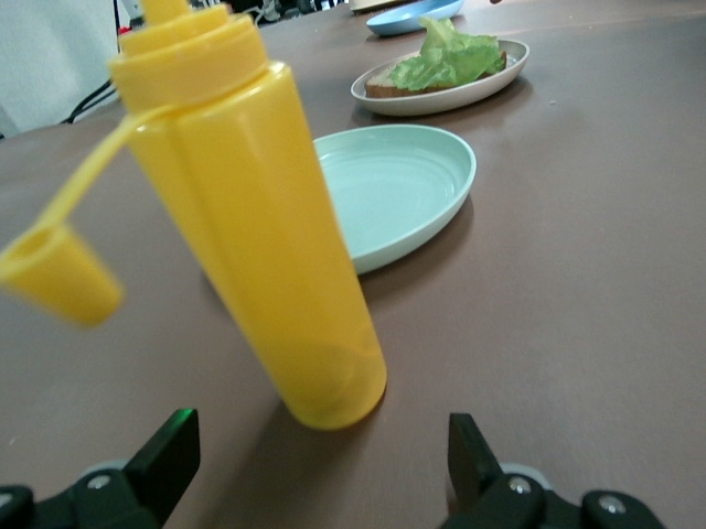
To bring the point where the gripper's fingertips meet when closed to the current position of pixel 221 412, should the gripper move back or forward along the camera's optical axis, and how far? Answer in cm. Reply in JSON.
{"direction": "forward", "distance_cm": 3.7}

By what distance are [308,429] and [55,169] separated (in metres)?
0.69

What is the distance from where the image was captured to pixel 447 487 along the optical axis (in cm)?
14.8

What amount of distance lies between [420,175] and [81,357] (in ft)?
0.85

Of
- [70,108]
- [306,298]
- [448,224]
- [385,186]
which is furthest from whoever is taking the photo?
[70,108]

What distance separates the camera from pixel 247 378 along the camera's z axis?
214 mm

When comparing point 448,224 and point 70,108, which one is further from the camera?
point 70,108

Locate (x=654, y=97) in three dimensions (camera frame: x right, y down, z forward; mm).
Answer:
(245, -139, 346)

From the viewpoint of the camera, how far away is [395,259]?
234 millimetres

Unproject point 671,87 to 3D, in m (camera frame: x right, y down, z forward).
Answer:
(0.264, -0.150, 0.354)

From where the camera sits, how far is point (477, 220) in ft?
0.89

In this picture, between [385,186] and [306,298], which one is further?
[385,186]

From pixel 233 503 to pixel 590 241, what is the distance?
214mm

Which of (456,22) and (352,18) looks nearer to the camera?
(456,22)

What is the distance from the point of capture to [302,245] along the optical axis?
0.12 m

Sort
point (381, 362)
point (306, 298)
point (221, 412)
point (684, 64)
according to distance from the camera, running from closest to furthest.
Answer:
point (306, 298)
point (381, 362)
point (221, 412)
point (684, 64)

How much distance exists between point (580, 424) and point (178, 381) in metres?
0.19

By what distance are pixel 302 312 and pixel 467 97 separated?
352mm

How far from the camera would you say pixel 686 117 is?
308mm

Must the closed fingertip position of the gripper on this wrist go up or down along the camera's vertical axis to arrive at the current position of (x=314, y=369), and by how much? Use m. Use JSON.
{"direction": "up", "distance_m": 0.024}

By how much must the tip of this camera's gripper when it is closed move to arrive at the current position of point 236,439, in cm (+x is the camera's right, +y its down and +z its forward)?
(-4.1, 1.6, 2.3)

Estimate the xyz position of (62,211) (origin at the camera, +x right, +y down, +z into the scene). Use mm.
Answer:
(-62, -12, 89)

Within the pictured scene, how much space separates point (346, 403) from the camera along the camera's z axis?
16.5 cm

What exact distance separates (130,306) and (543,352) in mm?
261

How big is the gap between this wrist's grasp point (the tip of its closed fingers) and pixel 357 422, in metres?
0.02

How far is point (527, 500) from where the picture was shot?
9.8 cm

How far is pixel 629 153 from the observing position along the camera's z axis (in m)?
0.29
